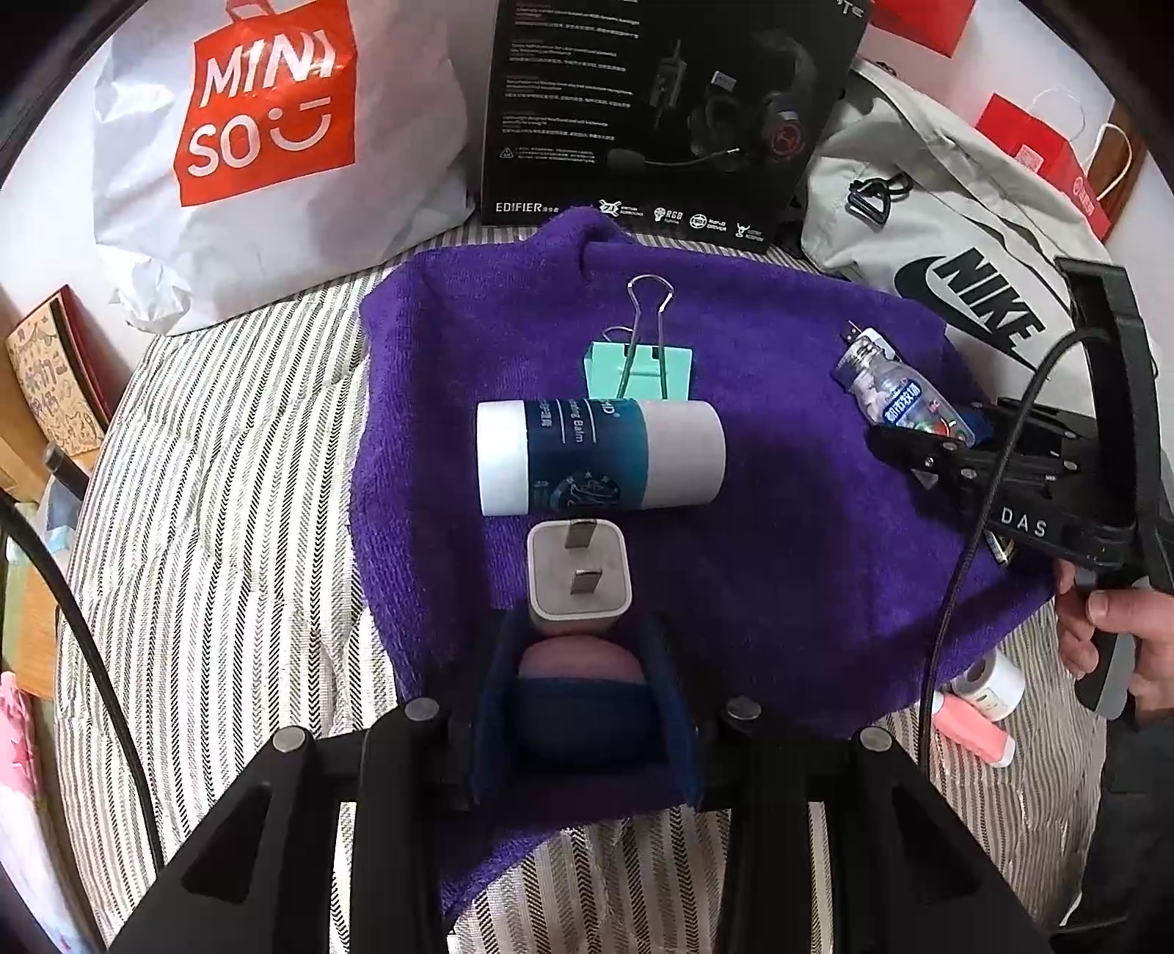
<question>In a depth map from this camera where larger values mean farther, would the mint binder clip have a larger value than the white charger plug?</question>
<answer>Yes.</answer>
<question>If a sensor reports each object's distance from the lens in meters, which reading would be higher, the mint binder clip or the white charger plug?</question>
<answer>The mint binder clip.</answer>
